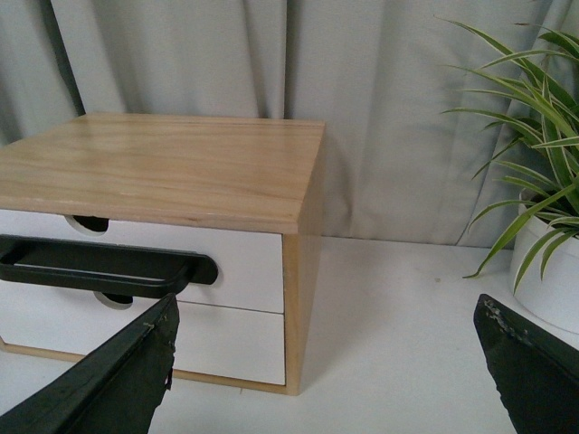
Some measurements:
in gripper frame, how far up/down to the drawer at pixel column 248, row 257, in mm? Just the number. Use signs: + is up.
-92
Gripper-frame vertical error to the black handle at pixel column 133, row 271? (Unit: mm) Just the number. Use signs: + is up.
-103
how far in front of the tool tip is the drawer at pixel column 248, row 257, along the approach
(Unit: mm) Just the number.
150
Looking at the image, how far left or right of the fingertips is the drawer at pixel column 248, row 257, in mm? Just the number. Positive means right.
-40
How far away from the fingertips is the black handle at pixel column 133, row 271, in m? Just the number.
0.219
